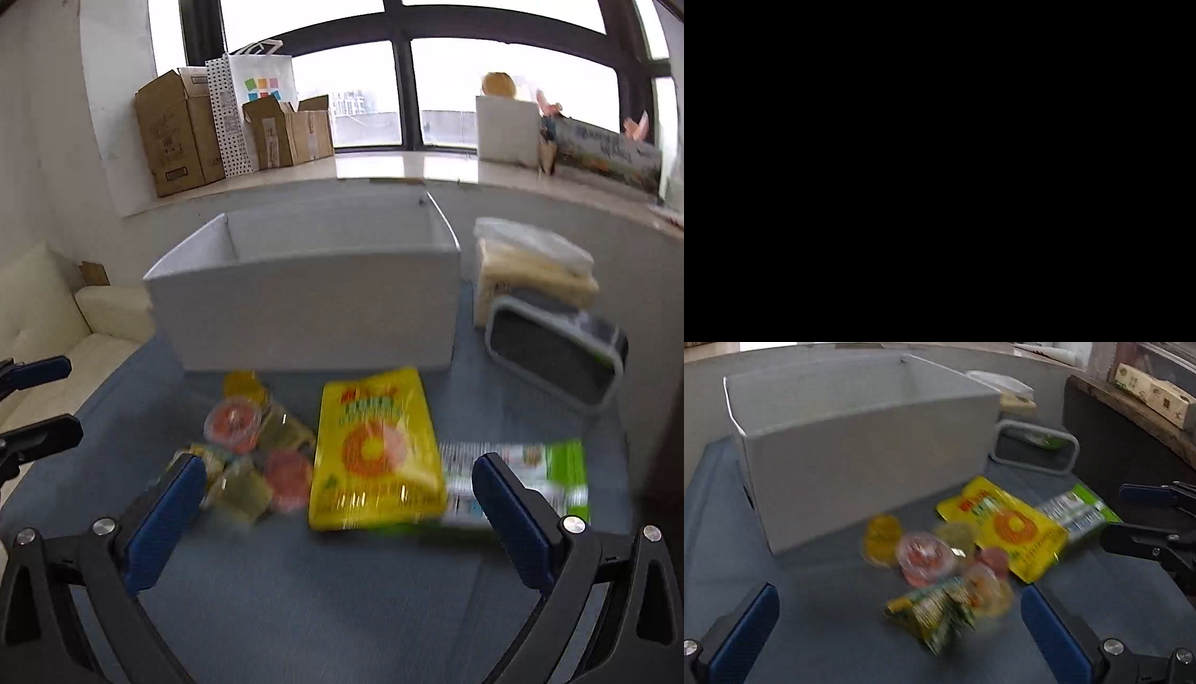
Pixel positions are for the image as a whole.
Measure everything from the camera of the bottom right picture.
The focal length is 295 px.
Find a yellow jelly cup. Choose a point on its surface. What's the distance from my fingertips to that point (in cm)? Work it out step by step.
Where the fingertips would meet: pixel (901, 575), depth ≈ 13.1 cm
Yellow jelly cup: pixel (882, 538), depth ≈ 25.4 cm
Ahead = object depth − fingertip depth = 25.4 − 13.1 = 12.3 cm
Right of the fingertips ≈ -1.7 cm
Down from the fingertips ≈ 0.0 cm
Distance = √(ahead² + right² + down²) = √(12.3² + (-1.7)² + 0.0²) = 12.4 cm
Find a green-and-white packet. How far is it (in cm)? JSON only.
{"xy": [1080, 509], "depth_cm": 31.7}
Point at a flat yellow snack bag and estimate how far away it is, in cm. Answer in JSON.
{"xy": [1007, 529], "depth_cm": 28.1}
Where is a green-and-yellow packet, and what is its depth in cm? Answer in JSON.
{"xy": [930, 614], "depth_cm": 19.1}
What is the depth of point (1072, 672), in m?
0.065
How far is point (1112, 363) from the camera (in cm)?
65.8
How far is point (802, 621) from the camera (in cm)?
20.5
